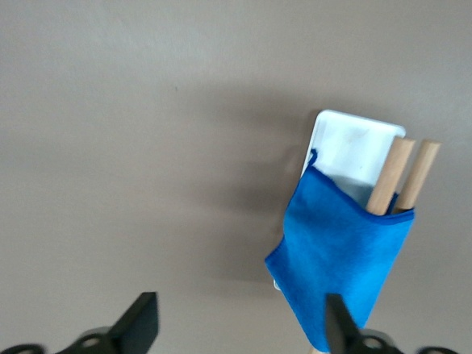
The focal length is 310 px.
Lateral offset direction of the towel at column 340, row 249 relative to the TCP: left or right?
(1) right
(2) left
1
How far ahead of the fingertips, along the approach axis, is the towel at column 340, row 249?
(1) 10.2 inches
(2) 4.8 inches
2
